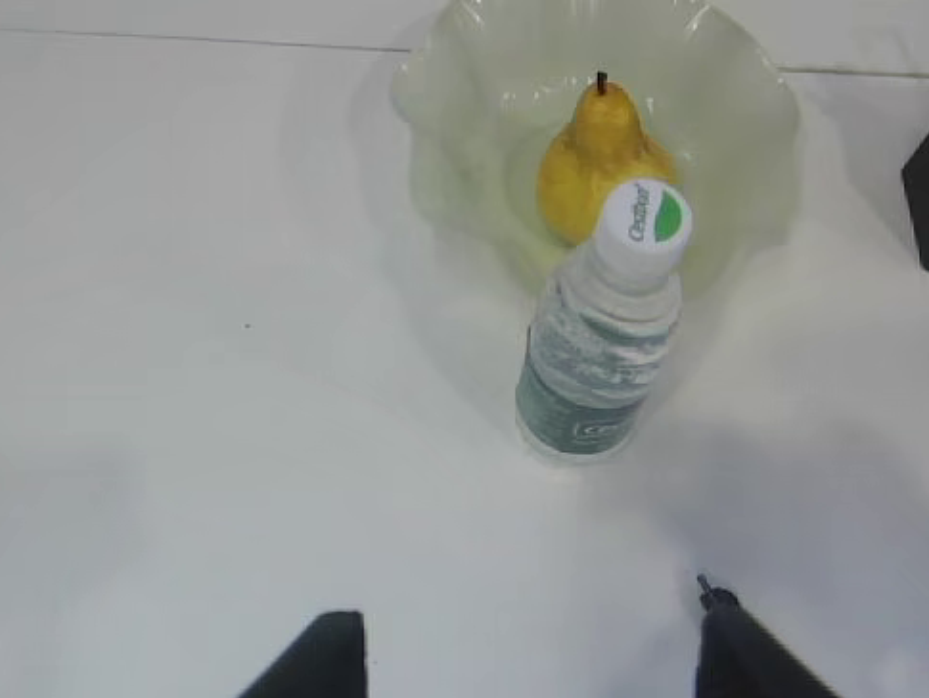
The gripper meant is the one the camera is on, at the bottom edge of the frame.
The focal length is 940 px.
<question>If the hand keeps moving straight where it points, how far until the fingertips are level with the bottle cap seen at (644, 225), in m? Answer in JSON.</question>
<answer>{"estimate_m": 0.222}</answer>
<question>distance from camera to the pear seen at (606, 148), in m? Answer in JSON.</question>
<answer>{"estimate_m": 0.462}</answer>
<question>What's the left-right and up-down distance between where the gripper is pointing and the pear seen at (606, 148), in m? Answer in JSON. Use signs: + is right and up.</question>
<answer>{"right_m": 0.039, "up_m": 0.035}</answer>
